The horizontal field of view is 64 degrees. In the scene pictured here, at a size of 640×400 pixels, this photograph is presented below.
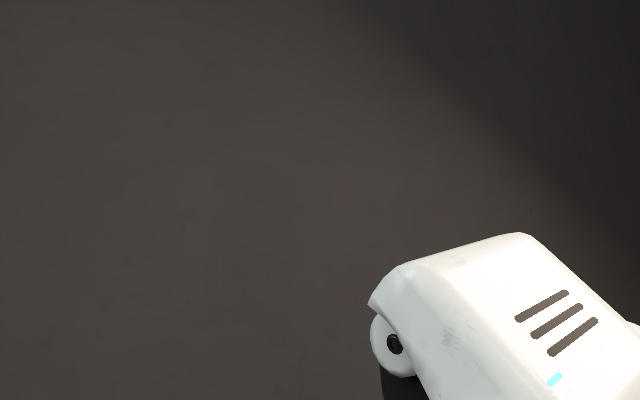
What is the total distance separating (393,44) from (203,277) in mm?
877

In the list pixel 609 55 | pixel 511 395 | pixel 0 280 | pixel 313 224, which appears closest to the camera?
pixel 511 395

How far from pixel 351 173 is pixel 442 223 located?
392 millimetres

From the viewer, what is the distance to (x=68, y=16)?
1.034m

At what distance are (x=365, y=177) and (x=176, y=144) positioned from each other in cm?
54.8

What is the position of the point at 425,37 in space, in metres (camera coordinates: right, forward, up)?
(0.330, 1.606, 0.508)

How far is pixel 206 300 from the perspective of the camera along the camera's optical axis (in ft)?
3.891

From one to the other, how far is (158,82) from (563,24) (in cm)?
166.7

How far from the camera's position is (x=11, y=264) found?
97.1 centimetres

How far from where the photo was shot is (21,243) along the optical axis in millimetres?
981

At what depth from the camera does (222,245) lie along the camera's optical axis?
121.1cm

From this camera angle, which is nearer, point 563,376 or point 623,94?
point 563,376

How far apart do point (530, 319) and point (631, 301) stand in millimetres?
2520

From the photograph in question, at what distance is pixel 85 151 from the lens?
3.436 feet

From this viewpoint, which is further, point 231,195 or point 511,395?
point 231,195

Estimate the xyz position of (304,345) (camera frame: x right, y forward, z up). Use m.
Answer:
(-0.040, 1.333, -0.378)

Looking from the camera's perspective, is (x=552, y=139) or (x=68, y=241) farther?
(x=552, y=139)

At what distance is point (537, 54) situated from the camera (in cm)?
194.1

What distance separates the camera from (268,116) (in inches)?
50.67

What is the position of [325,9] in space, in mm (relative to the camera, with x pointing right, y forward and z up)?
(15, 1392, 516)

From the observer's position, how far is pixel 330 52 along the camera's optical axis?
4.589ft

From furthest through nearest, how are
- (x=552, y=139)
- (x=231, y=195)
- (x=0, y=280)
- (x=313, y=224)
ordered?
1. (x=552, y=139)
2. (x=313, y=224)
3. (x=231, y=195)
4. (x=0, y=280)

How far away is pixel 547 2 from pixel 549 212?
2.661 ft
